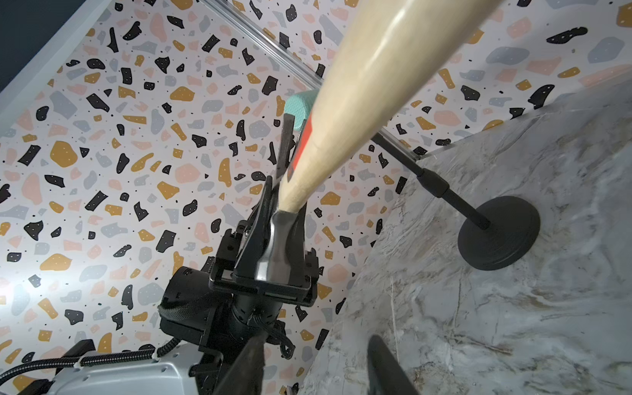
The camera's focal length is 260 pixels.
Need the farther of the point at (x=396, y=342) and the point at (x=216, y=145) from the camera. the point at (x=216, y=145)
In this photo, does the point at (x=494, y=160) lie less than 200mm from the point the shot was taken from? no
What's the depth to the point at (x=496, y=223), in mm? ~377mm
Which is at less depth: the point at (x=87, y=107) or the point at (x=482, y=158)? the point at (x=482, y=158)
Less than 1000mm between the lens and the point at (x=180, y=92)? yes
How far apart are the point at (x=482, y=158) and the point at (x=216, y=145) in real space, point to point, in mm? ~650mm
